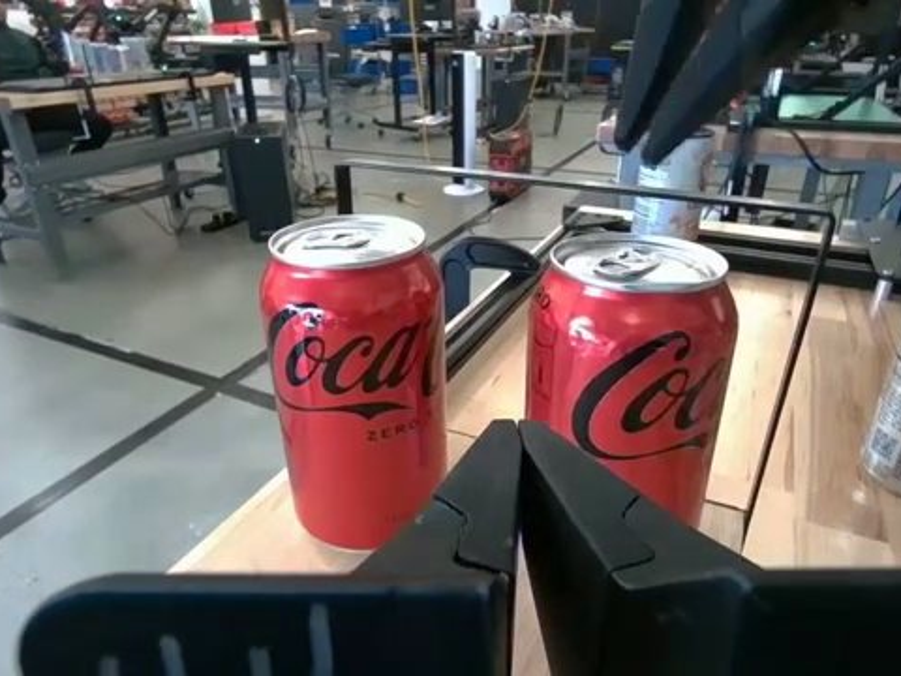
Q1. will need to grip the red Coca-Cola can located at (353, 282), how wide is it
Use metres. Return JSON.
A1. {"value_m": 0.060}

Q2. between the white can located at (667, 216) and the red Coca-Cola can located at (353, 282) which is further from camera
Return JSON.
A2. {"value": "white can"}

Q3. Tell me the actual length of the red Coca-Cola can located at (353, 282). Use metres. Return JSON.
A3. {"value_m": 0.127}

